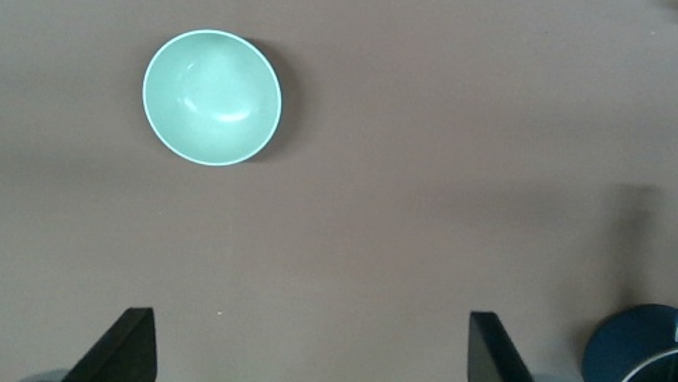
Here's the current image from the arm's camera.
Input: how far away is the green bowl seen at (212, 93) from the camera in this shot
(in millimeters)
Output: 570 millimetres
Input: Is the green bowl to the gripper's left or to its right?
Output: Left
